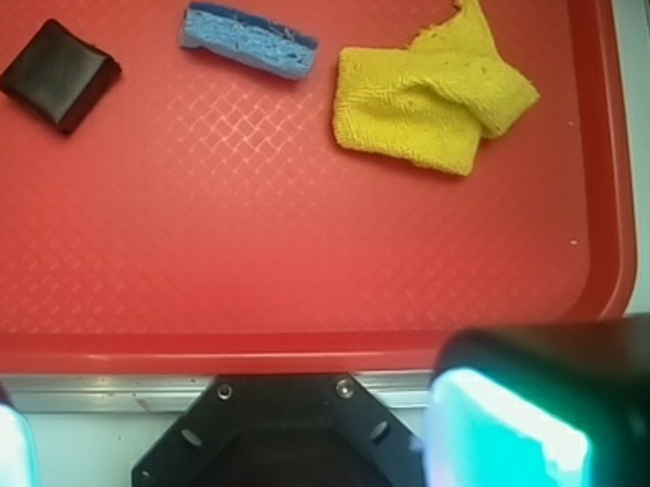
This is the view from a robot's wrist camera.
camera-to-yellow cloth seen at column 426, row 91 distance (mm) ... 291
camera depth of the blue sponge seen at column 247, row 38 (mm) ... 274
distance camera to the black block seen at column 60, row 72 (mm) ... 257
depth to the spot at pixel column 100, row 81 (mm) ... 265
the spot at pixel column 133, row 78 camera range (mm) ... 278
